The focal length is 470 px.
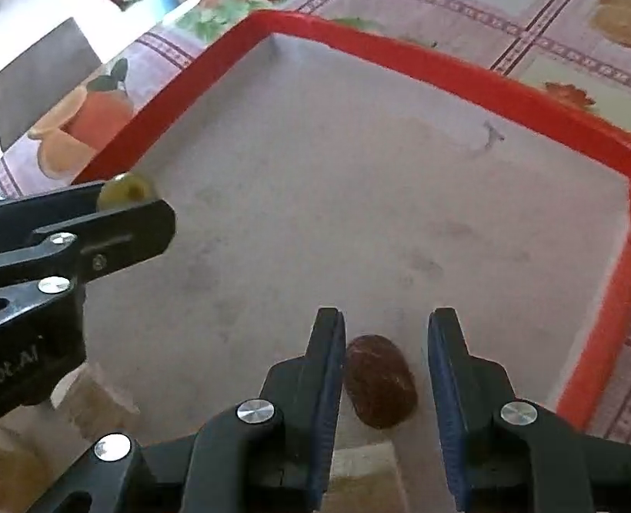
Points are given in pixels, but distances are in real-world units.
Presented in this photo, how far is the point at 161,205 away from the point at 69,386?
0.07m

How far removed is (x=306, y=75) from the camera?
0.22m

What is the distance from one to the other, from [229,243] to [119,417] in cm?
8.0

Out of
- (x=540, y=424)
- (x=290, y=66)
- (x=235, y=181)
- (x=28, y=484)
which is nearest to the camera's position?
(x=540, y=424)

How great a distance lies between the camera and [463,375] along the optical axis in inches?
3.58

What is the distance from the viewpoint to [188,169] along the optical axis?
0.21 metres

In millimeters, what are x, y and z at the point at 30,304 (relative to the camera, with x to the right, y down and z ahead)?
(-55, 11, 80)

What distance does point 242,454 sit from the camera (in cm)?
7.4

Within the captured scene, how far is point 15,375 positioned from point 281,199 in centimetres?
13.4

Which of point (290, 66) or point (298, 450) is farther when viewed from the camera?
point (290, 66)

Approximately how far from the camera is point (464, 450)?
75mm

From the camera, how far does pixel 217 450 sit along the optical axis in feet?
0.24

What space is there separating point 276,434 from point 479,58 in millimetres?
205

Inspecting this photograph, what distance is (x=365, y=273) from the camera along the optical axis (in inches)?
6.65

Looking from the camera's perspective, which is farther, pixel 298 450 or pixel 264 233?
pixel 264 233

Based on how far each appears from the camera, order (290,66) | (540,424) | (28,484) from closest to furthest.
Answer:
(540,424) → (28,484) → (290,66)

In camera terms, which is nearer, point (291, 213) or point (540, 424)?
point (540, 424)

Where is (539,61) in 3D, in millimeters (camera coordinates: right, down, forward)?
(111, -97, 203)

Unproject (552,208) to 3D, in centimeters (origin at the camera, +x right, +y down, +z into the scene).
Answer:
(9.0, -1.7, 16.3)

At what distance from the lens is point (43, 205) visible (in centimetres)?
14.0

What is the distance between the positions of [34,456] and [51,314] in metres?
0.12

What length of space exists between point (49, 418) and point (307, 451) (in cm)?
14.5

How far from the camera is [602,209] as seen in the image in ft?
0.51
